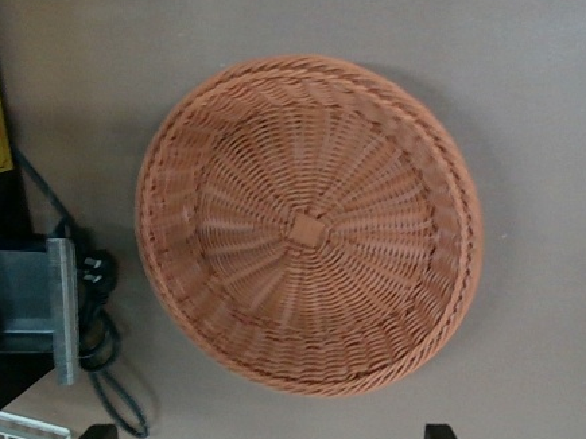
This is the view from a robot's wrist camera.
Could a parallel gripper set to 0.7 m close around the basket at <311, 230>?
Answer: Yes.
